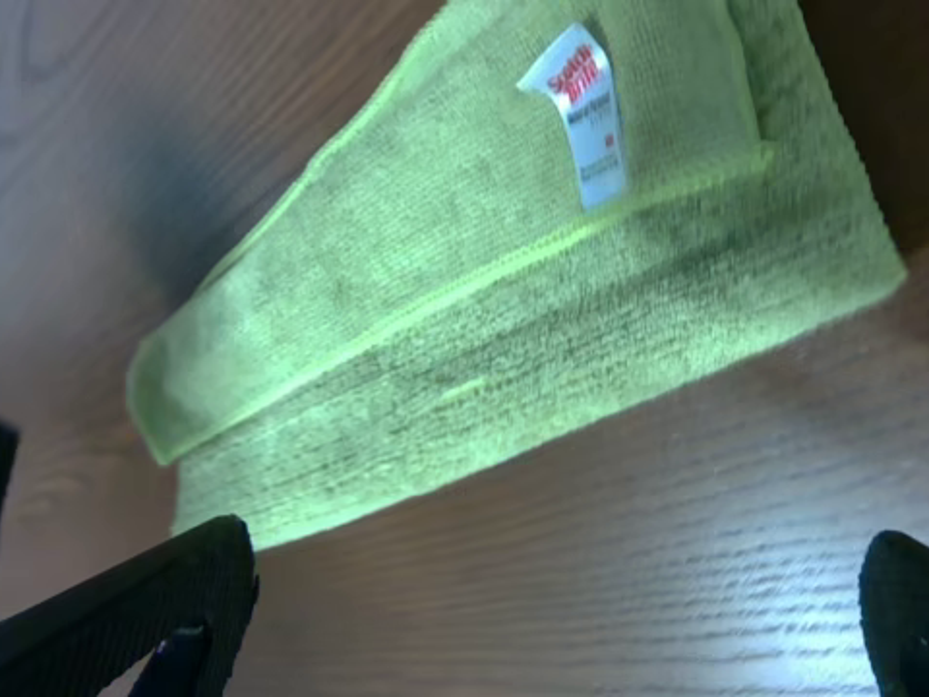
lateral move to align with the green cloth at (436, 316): Left: 3.7cm.
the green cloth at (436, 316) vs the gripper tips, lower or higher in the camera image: Higher.
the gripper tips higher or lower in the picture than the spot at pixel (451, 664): Higher.
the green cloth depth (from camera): 19.3cm.
